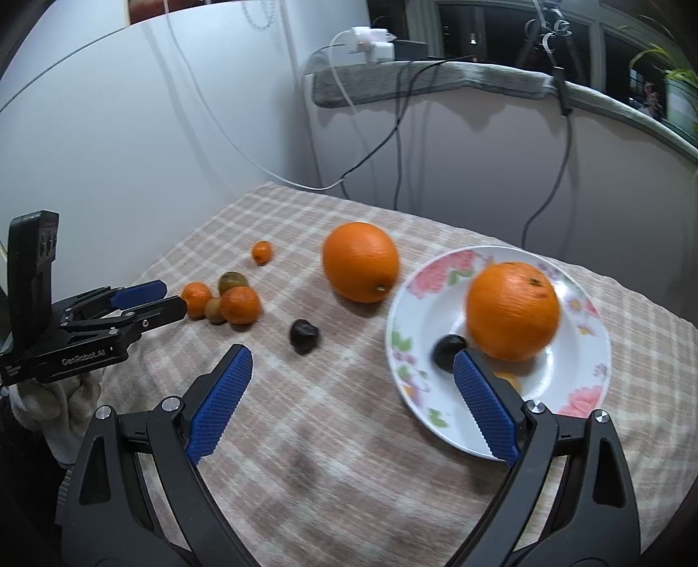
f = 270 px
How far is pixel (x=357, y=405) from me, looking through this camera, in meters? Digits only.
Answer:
0.173
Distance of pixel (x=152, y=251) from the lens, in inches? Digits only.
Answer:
13.7
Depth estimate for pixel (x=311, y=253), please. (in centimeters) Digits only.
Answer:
30.2
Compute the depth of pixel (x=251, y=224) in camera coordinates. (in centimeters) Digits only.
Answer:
37.5
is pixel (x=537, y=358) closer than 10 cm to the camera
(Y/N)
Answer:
N.
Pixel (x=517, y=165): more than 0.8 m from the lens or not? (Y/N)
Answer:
N.
